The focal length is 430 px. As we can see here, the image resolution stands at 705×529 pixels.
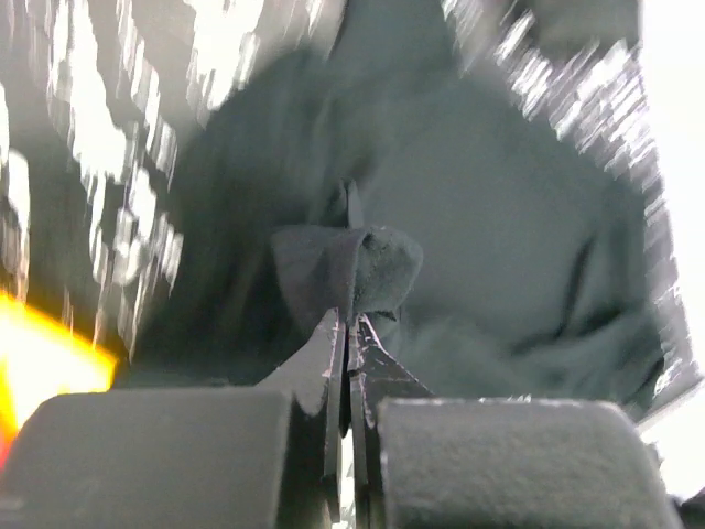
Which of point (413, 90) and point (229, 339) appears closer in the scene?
point (229, 339)

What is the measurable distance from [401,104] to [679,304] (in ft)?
1.66

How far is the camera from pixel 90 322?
0.924 feet

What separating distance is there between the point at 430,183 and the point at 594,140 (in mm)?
263

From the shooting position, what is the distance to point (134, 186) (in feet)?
0.97

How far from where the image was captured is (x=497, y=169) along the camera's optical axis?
450 millimetres

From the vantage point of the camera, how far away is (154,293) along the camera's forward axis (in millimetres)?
299

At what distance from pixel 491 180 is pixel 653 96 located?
1.108 feet

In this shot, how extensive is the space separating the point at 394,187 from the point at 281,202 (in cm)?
11.0

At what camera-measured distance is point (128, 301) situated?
0.29m

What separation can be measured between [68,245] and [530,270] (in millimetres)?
424

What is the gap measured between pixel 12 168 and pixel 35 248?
51 millimetres

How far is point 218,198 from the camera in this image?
1.042ft

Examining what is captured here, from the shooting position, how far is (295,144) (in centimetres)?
34.8

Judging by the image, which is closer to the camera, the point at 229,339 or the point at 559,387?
the point at 229,339

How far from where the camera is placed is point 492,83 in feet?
1.48

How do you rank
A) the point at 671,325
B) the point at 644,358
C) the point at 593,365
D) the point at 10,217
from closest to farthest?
the point at 10,217 < the point at 593,365 < the point at 644,358 < the point at 671,325

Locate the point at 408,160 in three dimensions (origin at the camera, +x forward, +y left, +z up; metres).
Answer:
(0.399, -0.050, 0.101)

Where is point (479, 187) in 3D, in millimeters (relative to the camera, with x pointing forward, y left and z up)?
(438, -128, 82)

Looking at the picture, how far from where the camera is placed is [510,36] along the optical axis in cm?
46.5

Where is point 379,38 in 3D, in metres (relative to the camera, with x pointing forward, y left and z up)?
(0.388, -0.023, 0.210)

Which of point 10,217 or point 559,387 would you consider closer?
point 10,217

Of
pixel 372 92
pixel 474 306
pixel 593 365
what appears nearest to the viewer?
pixel 372 92
